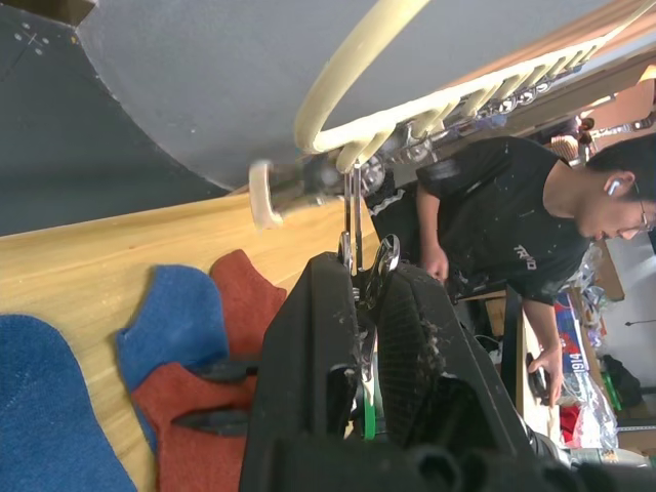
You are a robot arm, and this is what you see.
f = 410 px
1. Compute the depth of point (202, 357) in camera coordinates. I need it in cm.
That's 30.3 cm.
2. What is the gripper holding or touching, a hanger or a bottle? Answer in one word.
Hanger
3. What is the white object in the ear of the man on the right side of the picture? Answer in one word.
Earbud
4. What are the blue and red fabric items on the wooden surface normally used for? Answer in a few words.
Covering the feet
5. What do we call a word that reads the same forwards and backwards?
A word that reads the same in both directions is called a palindrome.
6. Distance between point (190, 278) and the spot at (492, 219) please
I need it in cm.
roughly 83.6 cm
